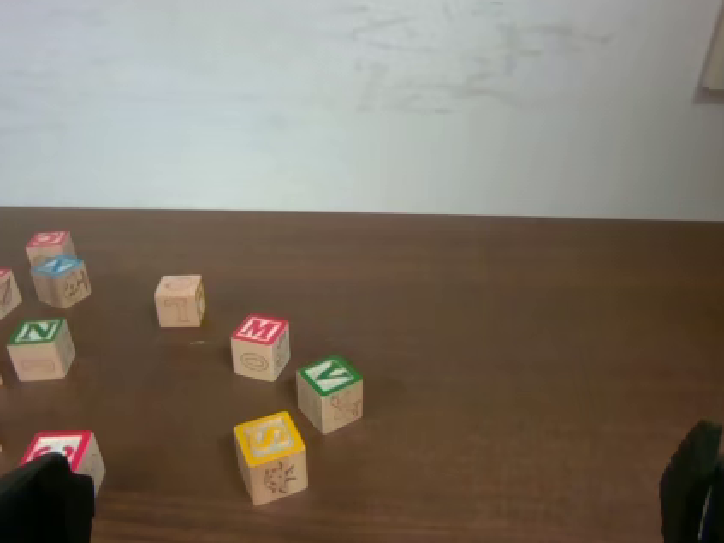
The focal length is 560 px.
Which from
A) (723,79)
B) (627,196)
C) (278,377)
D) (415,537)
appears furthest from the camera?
(627,196)

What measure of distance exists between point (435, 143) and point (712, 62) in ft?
0.900

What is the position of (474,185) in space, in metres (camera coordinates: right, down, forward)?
(0.123, -0.093, 0.613)

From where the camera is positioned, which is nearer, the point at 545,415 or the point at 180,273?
the point at 545,415

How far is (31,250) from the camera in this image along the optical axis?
47.1 cm

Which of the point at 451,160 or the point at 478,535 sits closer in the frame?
the point at 478,535

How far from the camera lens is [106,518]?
276 millimetres

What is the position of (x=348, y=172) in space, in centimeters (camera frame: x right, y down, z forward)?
(-1.5, -10.7, 60.5)

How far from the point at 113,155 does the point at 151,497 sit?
424 millimetres

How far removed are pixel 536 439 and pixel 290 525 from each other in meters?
0.153

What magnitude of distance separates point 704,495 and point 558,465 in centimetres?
25.2

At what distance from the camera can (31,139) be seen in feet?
1.928

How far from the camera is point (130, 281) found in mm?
485

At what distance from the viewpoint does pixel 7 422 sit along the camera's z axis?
0.333 metres

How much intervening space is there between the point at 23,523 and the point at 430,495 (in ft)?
0.821

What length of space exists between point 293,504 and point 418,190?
1.319 ft

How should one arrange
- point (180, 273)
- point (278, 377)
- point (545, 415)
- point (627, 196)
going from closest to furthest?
point (545, 415) → point (278, 377) → point (180, 273) → point (627, 196)

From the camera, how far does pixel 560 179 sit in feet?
1.998

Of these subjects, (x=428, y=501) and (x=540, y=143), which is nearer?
(x=428, y=501)

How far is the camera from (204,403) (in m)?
0.353

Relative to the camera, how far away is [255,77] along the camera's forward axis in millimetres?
557

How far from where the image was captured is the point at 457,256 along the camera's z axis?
21.33 inches

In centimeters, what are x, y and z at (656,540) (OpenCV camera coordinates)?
(14.6, 13.4, 27.4)
